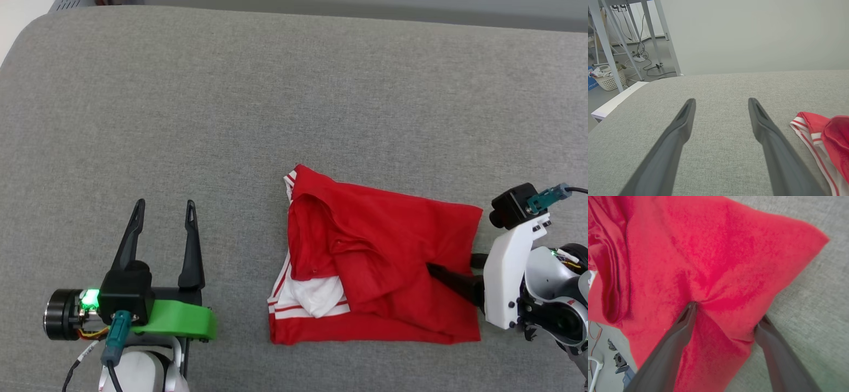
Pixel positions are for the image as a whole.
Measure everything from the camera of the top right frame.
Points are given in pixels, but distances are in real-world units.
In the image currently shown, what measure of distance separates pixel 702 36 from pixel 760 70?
1.019ft

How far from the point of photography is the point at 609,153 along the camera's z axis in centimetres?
22.8

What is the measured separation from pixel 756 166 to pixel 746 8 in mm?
534

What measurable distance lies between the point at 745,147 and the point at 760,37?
1.609ft

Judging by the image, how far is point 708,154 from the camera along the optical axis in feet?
0.662

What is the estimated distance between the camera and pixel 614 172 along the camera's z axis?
199 mm

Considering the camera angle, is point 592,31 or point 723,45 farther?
point 592,31

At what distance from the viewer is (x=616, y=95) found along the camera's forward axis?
117.4 centimetres

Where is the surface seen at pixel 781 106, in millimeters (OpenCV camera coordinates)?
(123, 15, 261)

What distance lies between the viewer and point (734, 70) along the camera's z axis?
2.163 ft

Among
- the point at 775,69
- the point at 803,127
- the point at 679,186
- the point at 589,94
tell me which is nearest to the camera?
the point at 679,186

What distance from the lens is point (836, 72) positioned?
1.195 ft

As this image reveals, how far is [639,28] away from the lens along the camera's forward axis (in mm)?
2425

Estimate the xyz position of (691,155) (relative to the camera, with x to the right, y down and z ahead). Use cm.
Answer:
(-4.2, 8.8, 20.4)

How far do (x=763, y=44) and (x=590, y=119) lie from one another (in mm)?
1280

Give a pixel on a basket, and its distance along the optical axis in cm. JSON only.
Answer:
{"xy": [609, 80], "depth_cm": 117.5}

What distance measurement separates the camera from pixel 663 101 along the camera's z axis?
1.086 ft

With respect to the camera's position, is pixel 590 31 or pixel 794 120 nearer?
pixel 794 120
